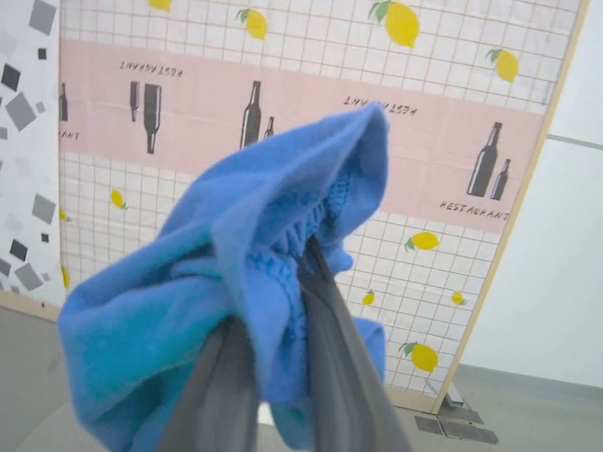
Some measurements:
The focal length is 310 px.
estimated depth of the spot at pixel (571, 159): 956 millimetres.
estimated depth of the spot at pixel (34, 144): 794 millimetres.
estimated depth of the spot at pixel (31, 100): 757 millimetres.
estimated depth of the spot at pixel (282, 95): 746 millimetres.
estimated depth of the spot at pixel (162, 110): 761 millimetres.
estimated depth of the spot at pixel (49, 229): 871 millimetres.
